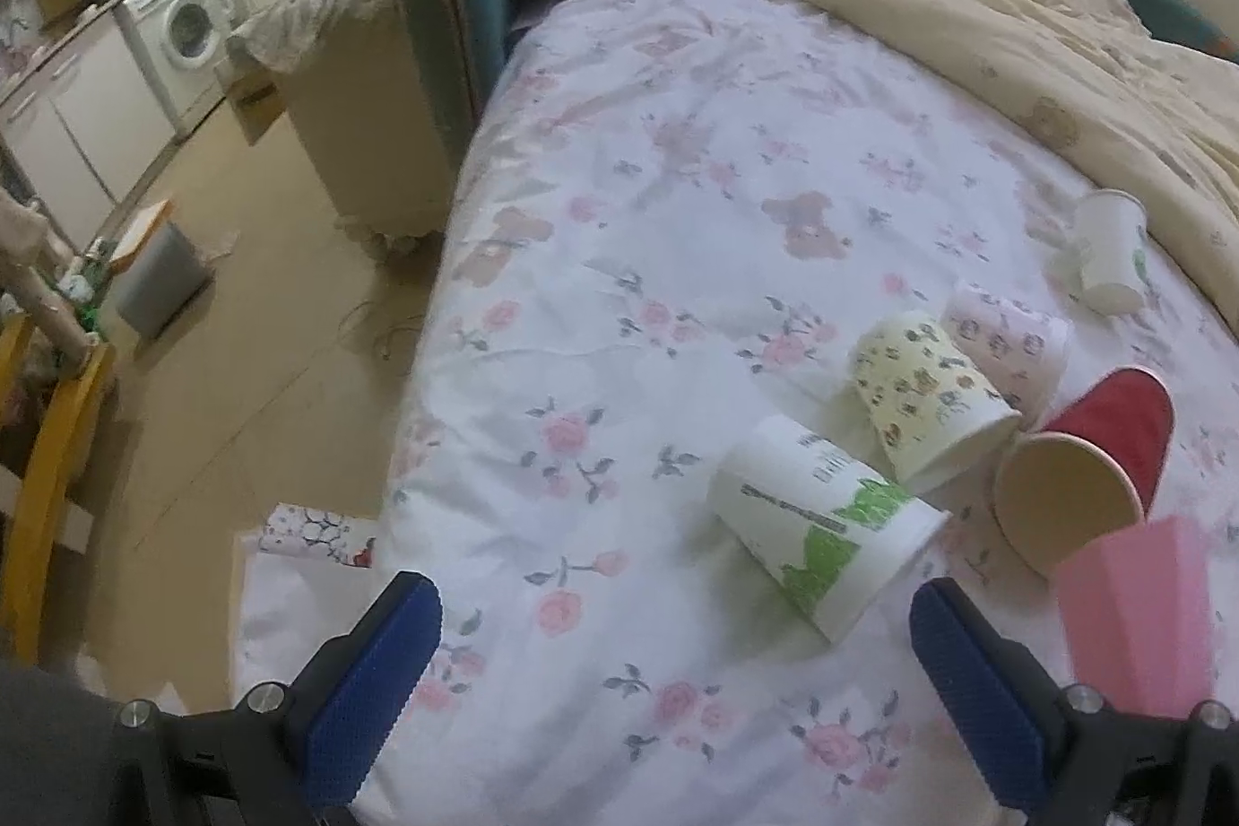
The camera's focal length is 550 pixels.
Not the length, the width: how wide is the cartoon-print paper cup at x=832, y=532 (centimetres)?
5.4
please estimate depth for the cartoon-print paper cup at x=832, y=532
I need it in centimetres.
18.6
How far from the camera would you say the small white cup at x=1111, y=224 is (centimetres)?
30.0
